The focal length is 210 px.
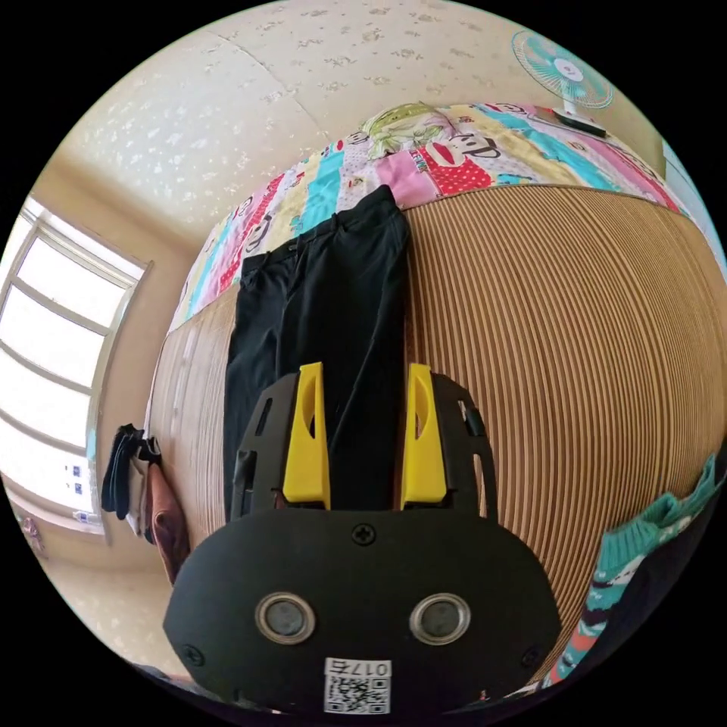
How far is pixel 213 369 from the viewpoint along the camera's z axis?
0.52 metres

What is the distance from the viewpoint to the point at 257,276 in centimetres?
45.6

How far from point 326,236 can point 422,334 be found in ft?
1.02

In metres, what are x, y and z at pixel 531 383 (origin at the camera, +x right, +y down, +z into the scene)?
(0.199, 0.016, 0.208)

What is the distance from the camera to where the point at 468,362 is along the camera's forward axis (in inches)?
9.81

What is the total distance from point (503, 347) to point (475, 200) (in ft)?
1.03

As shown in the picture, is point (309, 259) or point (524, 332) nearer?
point (524, 332)

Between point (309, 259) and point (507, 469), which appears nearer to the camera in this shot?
point (507, 469)

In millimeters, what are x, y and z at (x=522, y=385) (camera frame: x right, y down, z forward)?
(187, 17, 213)

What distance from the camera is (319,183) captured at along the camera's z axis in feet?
1.97

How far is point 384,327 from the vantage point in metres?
0.28

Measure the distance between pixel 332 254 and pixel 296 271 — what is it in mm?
84

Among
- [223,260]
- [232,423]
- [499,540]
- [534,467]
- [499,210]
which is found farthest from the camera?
[223,260]

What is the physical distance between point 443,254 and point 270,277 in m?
0.38

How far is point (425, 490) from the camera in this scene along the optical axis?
6.0 cm

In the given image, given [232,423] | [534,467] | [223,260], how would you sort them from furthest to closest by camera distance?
[223,260] → [232,423] → [534,467]

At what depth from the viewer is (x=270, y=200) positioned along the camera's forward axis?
76.5 centimetres

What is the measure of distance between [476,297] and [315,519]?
0.31 metres

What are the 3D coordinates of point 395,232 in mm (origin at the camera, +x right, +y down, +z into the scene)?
(55, -245, 333)

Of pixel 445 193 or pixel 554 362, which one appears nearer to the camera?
pixel 554 362

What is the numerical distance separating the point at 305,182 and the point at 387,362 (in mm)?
912

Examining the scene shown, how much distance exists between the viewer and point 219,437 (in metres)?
0.43

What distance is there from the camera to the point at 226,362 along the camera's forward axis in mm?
490
